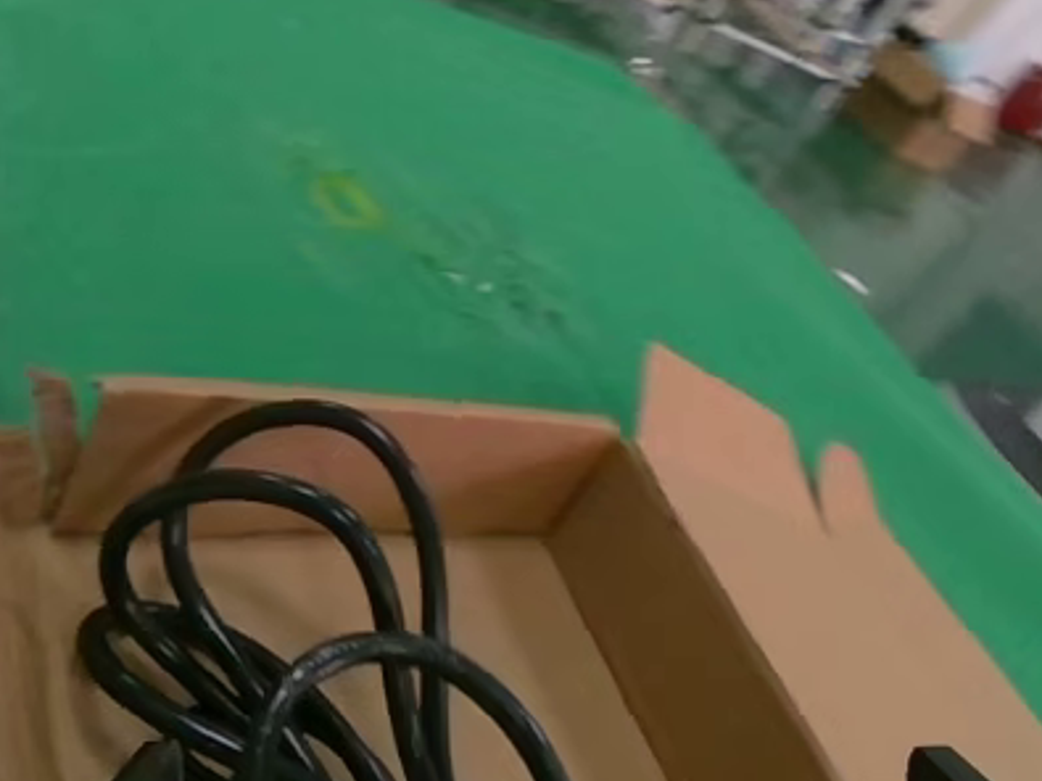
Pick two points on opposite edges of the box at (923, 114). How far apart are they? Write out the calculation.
Physical span ≈ 61.6 cm
Endpoints: (870, 75), (970, 149)
Span in pixels = √((970 − 870)² + (149 − 75)²) = 124 px
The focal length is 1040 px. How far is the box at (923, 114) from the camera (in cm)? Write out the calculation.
Depth = focal length × physical span / span in pixels = 1040 × 61.6 / 124 = 516.6 cm
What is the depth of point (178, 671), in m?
0.24
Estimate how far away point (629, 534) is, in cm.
34.3
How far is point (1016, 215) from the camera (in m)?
5.17
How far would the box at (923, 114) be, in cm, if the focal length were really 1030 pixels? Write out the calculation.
Depth = focal length × physical span / span in pixels = 1030 × 61.6 / 124 = 511.7 cm
